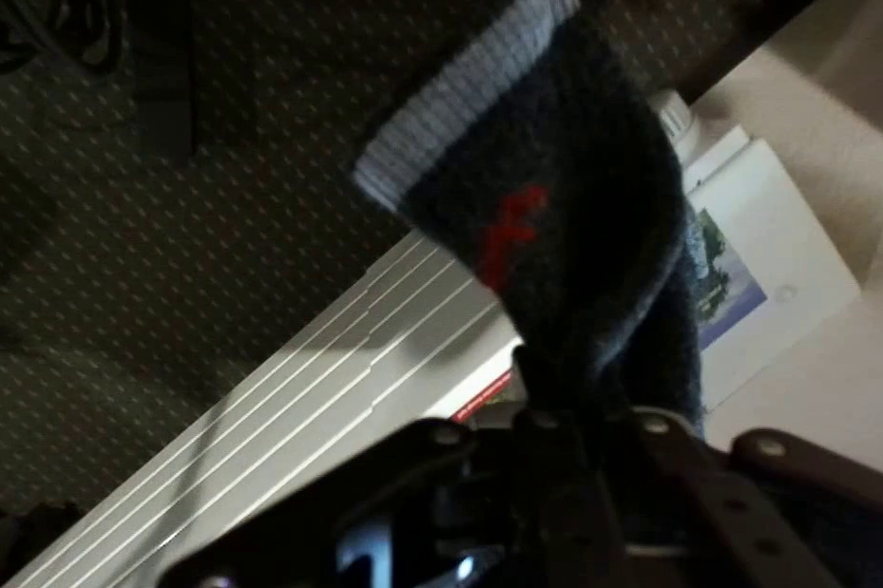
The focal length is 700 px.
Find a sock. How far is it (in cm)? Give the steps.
Position in the image: (520, 160)
Endpoints: (446, 64), (696, 342)
Span in pixels = √((696 - 446)² + (342 - 64)²) = 374 px
Actual span ≈ 8.4 cm
Depth = focal length · actual span / span in pixels = 700 · 8.4 / 374 = 15.7 cm
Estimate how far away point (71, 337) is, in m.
1.063
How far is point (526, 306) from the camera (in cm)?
15.4
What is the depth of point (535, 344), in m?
0.155
